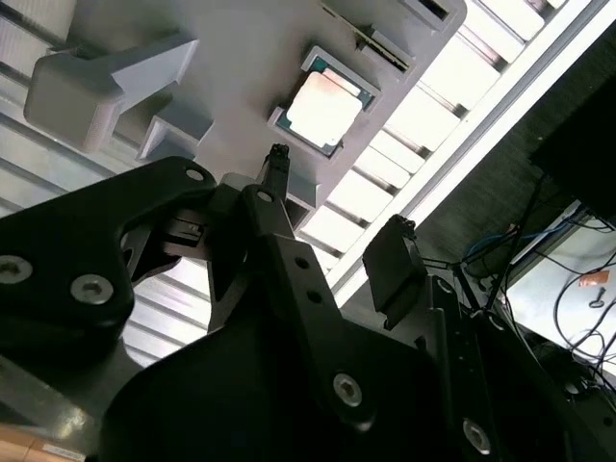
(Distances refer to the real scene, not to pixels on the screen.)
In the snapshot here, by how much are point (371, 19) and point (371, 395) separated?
24.9 cm

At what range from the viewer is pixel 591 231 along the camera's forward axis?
45.72 inches

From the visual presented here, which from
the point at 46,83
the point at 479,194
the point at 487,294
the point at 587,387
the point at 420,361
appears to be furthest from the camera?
the point at 587,387

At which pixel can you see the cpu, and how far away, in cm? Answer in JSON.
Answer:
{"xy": [322, 107], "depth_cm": 26.5}

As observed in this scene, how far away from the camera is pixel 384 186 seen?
0.323 m

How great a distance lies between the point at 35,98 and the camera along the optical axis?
142 millimetres

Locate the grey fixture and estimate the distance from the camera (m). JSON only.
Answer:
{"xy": [242, 58], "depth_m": 0.263}

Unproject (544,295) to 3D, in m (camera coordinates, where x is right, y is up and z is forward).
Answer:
(0.825, -0.232, 1.312)

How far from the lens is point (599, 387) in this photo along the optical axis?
5.331 feet

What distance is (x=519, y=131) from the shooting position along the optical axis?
113.8cm

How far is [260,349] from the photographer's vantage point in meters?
0.072

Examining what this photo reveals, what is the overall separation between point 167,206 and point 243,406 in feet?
0.176

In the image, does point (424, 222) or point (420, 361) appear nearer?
point (420, 361)

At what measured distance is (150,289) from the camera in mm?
388

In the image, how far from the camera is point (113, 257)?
71mm

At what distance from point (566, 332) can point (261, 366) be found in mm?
1700

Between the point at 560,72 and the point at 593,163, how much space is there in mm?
898

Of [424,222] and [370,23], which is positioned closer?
[370,23]

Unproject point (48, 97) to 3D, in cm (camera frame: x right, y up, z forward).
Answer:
(-9.7, 4.9, 14.2)
